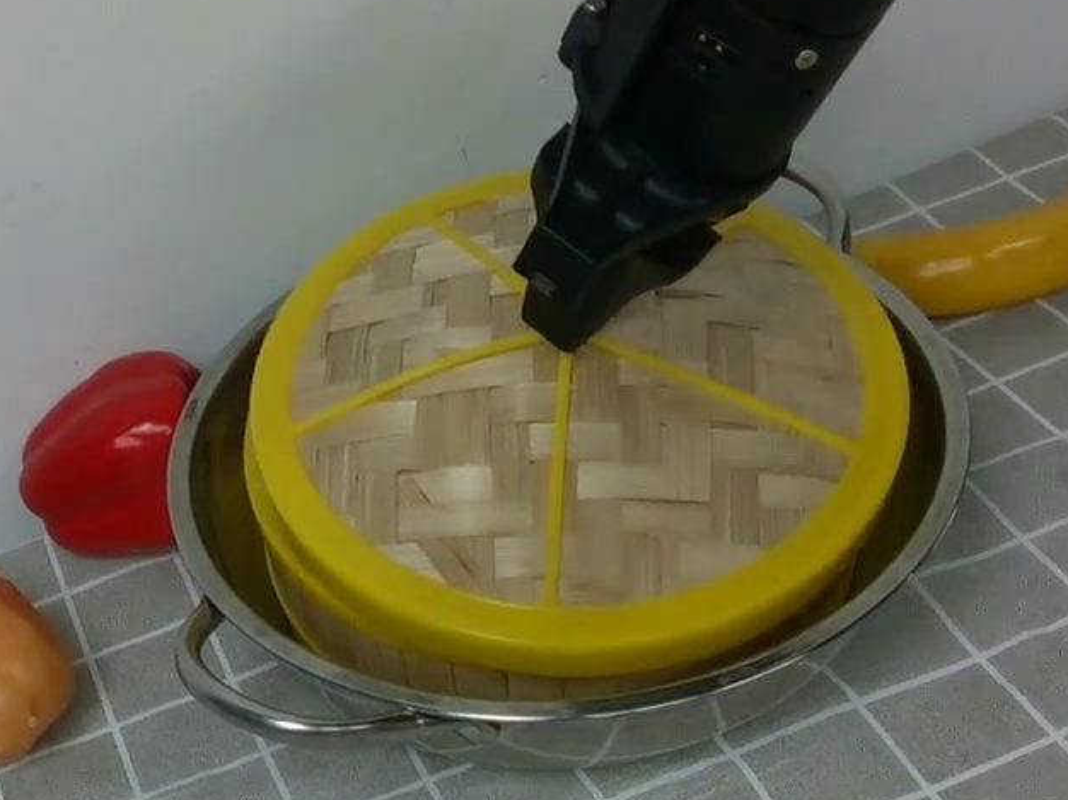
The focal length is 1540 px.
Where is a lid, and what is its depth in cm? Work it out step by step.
Location: (603, 546)
Opposite edges: (252, 389), (895, 471)
Size in pixels = sqrt((895 - 252)^2 + (471 - 389)^2) = 648 px
True size ≈ 21.4 cm
Distance = focal length * true size / size in pixels = 1540 * 21.4 / 648 = 50.9 cm
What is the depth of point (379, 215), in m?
0.62
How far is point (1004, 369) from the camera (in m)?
0.64
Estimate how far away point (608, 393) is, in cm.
49.9
